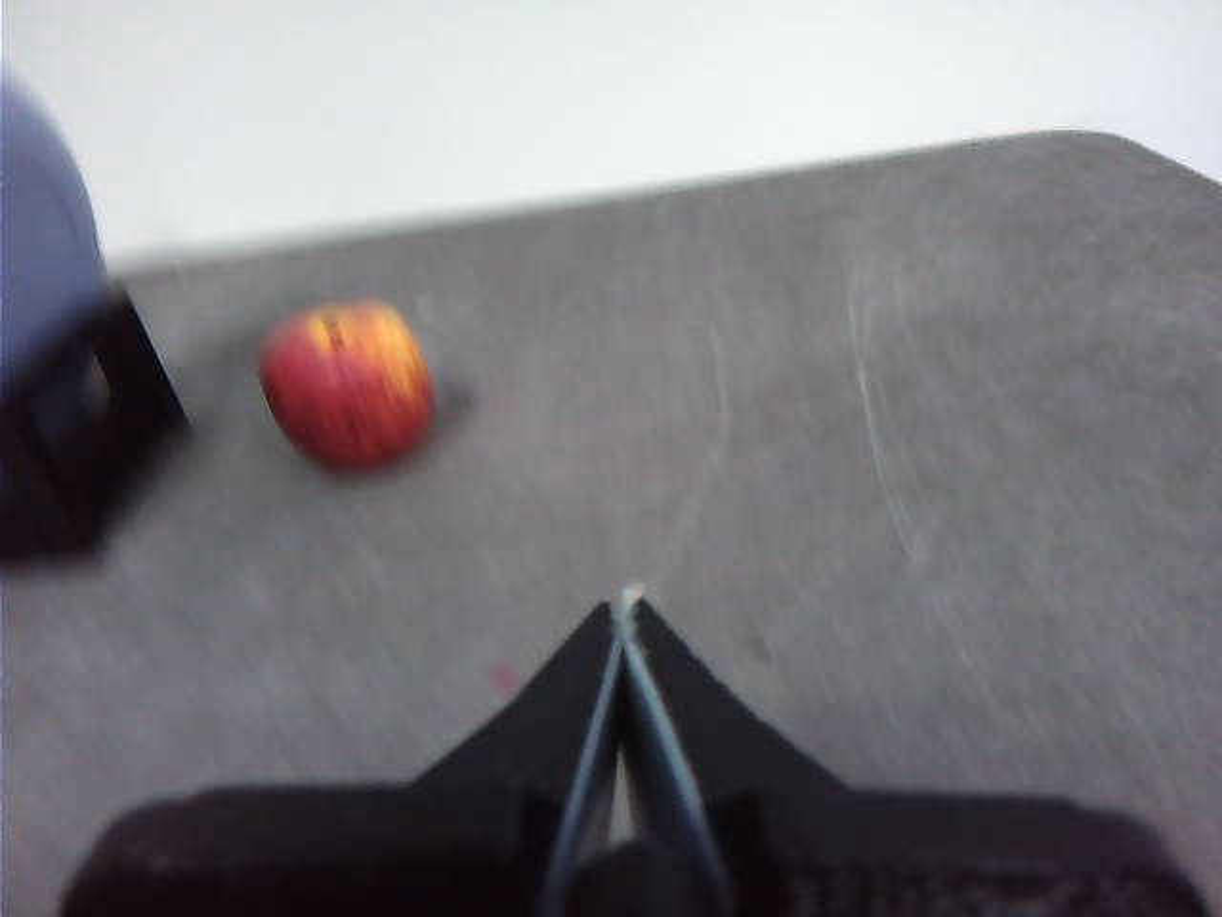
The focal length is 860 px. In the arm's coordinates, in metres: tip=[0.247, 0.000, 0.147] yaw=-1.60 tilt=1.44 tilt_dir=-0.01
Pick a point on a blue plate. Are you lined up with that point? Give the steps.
Blue plate: pixel (42, 230)
Where the gripper would land if lowered straight down: below the picture
Error right in the picture ≈ -0.265 m
Error up in the picture ≈ 0.288 m
Picture right, in the arm's axes = (cos(yaw), sin(yaw)) = (cos(-1.60), sin(-1.60)) = (-0.029, -1.000)
Picture up, in the arm's axes = (-sin(yaw), cos(yaw)) = (1.000, -0.029)
Move = error right × picture right + error up × picture up = -0.265 × (-0.029, -1.000) + 0.288 × (1.000, -0.029) = (0.296, 0.257) m
Target = tip + move = (0.247, 0.000) + (0.296, 0.257) = (0.543, 0.257) m
Length of the move = √(0.296² + 0.257²) = 0.392 m
Lined up (within 0.02 m)? 0.392 ≥ 0.02, so no
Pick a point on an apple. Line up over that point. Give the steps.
Apple: pixel (348, 379)
Where the gripper would land if lowered straight down: below the picture
Error right in the picture ≈ -0.132 m
Error up in the picture ≈ 0.252 m
Picture right, in the arm's axes = (cos(yaw), sin(yaw)) = (cos(-1.60), sin(-1.60)) = (-0.029, -1.000)
Picture up, in the arm's axes = (-sin(yaw), cos(yaw)) = (1.000, -0.029)
Move = error right × picture right + error up × picture up = -0.132 × (-0.029, -1.000) + 0.252 × (1.000, -0.029) = (0.256, 0.125) m
Target = tip + move = (0.247, 0.000) + (0.256, 0.125) = (0.503, 0.125) m
Length of the move = √(0.256² + 0.125²) = 0.285 m
Lined up before moving (within 0.02 m)? 0.285 ≥ 0.02, so no
